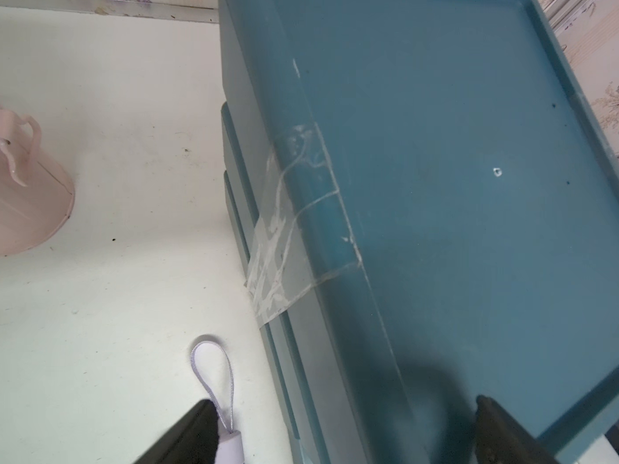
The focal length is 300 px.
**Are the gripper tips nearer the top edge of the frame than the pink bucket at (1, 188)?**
no

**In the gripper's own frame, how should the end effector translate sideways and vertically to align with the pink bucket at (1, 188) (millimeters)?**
left: 224 mm, then up: 34 mm

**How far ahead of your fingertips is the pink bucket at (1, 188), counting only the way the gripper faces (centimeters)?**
12.3 cm

